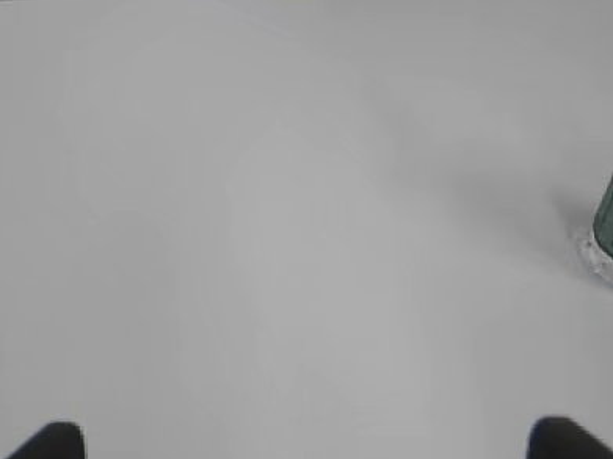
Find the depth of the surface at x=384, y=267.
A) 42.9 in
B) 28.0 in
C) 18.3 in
C) 18.3 in
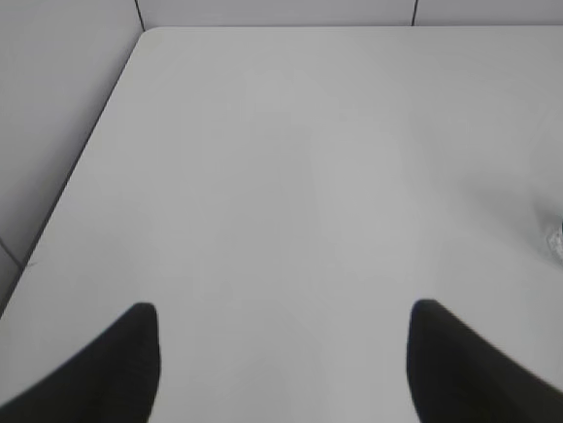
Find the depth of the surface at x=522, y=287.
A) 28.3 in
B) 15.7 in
B) 15.7 in
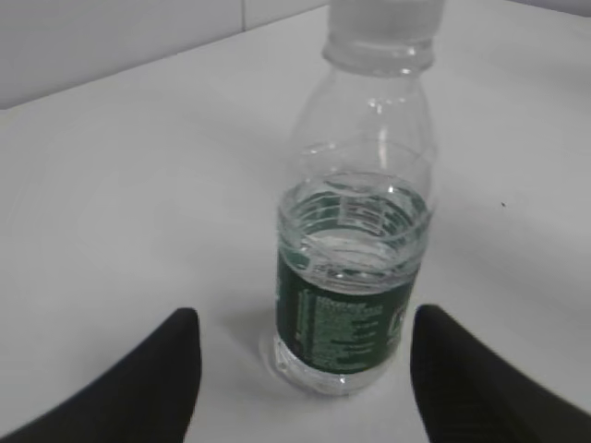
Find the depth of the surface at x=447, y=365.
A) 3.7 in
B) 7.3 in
A) 3.7 in
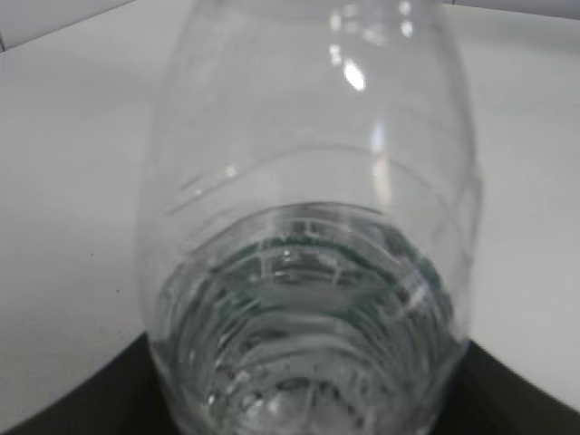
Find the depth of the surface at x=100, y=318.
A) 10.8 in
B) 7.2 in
B) 7.2 in
